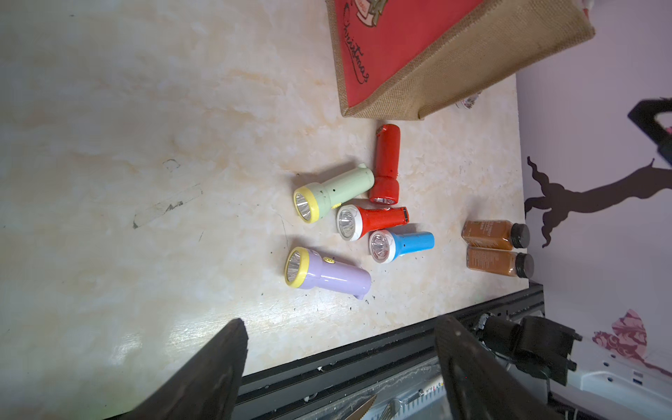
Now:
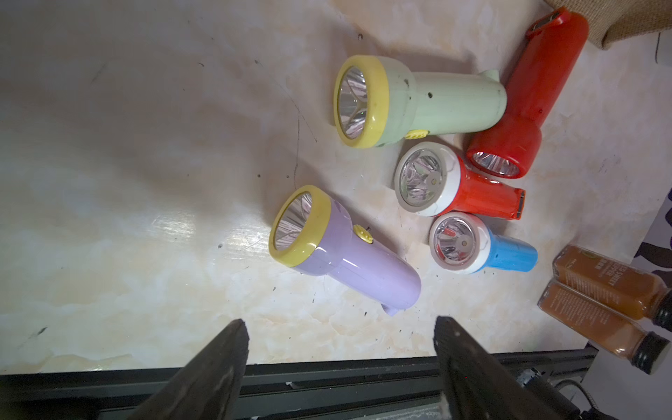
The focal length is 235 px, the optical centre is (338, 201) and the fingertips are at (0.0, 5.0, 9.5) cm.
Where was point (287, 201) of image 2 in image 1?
[288, 259]
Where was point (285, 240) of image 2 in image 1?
[292, 276]
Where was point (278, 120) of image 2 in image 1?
[273, 224]
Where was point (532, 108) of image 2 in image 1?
[387, 171]
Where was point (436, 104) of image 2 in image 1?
[338, 192]
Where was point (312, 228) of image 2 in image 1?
[302, 266]
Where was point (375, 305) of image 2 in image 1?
[353, 300]
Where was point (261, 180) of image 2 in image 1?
[273, 254]
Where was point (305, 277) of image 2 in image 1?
[308, 297]
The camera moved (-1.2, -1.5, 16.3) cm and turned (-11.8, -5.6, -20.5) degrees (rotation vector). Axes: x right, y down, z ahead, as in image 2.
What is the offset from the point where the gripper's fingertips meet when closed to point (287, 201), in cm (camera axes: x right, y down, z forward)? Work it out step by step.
Same point in image 1: (288, 259)
Lens distortion: small, but non-square pixels can throw off triangulation
Estimated depth ~ 14.6 cm
Right of the camera = (x - centre x) * depth / focal length = (287 - 338) * 14.6 / 235 = -3.2 cm
Down from the camera = (y - centre y) * depth / focal length = (201 - 201) * 14.6 / 235 = 0.0 cm
Offset = (right, down, depth) - fingertips = (-3.2, 0.0, 14.6) - (0.0, 5.0, 9.5) = (-3.2, -5.0, 5.1) cm
Between the fingers? no
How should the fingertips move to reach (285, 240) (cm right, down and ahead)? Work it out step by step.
Same point in image 1: (292, 276)
Lens distortion: small, but non-square pixels can throw off triangulation
Estimated depth ~ 12.7 cm
Right of the camera ~ -2.9 cm
Down from the camera ~ 1.9 cm
Offset = (right, down, depth) - fingertips = (-2.9, 1.9, 12.7) - (0.0, 5.0, 9.5) = (-2.9, -3.1, 3.2) cm
Between the fingers? no
